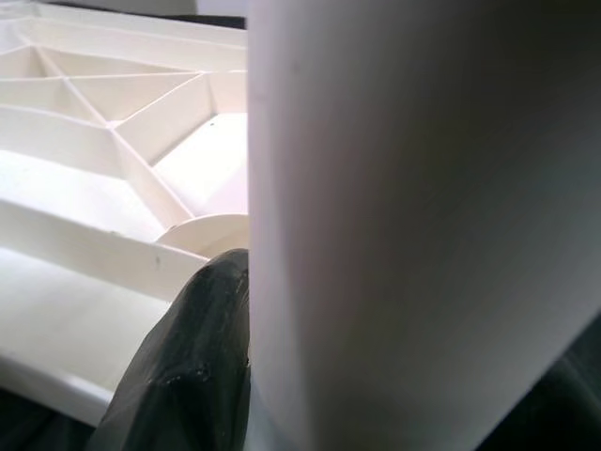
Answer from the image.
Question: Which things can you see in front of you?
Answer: I can see a pale cylindrical part, a white ribbed plastic panel and a shiny black object.

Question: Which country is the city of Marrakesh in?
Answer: Marrakesh is in Morocco.

Question: Give me the depth of pixel x=310, y=265. Use m.
Answer: It's roughly 0.06 metres from the lens.

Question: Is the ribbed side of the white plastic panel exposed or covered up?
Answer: Exposed

Question: How much distance separates the camera from pixel x=229, y=318? Use m.
Answer: About 0.06 metres from the camera.

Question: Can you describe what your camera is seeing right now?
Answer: A smooth, pale cylindrical object fills much of the view up close, with a white ribbed plastic panel behind it and a shiny black object at the bottom.

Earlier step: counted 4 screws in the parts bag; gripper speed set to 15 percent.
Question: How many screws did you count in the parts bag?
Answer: 4 screws

